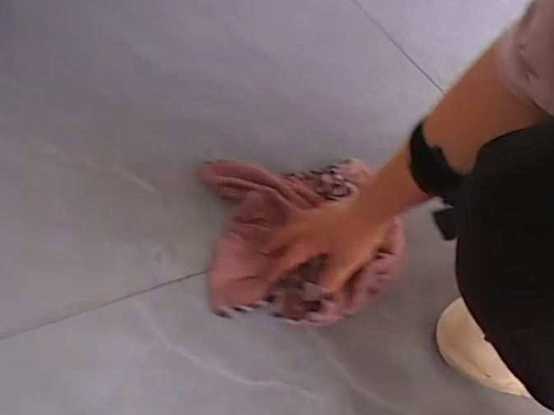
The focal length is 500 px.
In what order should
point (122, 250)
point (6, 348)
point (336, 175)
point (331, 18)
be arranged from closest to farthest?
point (6, 348), point (122, 250), point (336, 175), point (331, 18)

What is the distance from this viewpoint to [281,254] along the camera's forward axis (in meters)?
0.569

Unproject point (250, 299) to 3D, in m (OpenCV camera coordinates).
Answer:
(-0.028, 0.101, 0.546)

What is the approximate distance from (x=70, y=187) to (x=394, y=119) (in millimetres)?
465

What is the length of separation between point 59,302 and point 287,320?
248 mm

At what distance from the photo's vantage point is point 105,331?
52.2 cm

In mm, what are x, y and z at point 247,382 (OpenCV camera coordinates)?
(-29, 171, 490)

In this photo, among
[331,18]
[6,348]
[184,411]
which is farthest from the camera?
[331,18]

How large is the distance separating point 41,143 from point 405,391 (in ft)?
1.907

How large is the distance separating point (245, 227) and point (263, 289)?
8.4cm

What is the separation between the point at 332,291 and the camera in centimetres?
53.2

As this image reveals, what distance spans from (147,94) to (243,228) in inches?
13.61

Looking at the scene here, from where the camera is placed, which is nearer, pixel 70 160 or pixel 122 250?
pixel 122 250

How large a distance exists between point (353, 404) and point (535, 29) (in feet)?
1.171

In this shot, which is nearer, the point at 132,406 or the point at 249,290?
the point at 132,406

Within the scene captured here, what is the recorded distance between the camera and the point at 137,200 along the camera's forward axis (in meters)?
0.637

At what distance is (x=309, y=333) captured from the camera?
1.703 feet

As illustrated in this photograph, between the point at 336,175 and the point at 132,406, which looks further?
the point at 336,175

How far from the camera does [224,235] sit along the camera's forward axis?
23.30 inches

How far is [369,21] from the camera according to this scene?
37.09 inches

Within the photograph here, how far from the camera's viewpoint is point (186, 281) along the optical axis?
0.565 meters

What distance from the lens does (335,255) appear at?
52.2 cm

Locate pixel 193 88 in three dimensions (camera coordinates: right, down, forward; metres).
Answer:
(-0.129, -0.185, 0.778)
